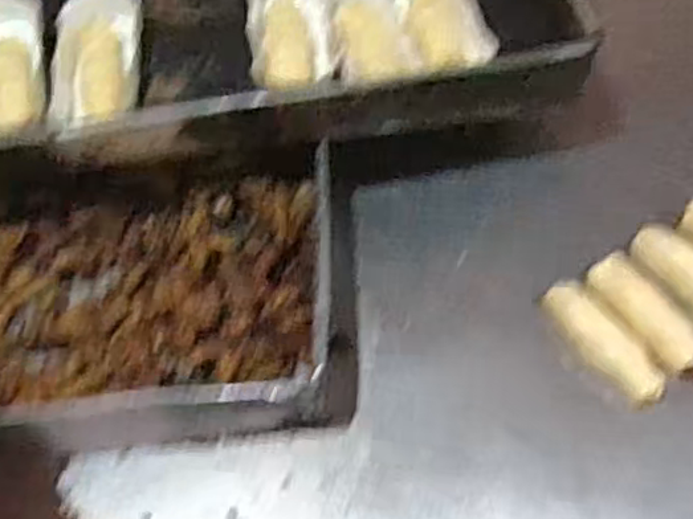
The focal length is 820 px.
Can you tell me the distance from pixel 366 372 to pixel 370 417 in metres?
0.04

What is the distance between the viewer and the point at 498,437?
21.79 inches

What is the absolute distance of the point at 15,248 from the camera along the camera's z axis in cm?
66.0

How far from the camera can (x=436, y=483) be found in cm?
54.3

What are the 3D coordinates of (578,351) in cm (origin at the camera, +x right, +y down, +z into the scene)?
(16.1, 6.4, 56.5)

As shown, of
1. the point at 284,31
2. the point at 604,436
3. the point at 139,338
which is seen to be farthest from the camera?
the point at 284,31

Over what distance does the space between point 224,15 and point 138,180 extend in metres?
0.16

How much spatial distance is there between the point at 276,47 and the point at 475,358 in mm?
291

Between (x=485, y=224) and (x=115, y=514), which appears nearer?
(x=115, y=514)

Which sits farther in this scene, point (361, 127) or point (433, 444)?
point (361, 127)

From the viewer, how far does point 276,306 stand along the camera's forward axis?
60.4cm

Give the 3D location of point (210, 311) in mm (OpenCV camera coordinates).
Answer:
(-100, 38, 606)

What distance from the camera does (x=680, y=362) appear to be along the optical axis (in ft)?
1.82

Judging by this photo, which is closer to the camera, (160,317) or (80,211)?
(160,317)

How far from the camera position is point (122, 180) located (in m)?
0.69

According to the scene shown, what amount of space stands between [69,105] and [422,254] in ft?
0.96

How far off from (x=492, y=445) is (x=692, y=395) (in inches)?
5.56

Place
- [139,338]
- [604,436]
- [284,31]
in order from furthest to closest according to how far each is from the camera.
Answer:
[284,31]
[139,338]
[604,436]

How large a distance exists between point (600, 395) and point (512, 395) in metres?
0.06

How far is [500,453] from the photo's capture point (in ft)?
1.80

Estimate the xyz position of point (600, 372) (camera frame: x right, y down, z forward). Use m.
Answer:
(0.173, 0.077, 0.555)

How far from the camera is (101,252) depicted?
0.66 meters

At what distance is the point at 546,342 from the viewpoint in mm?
580
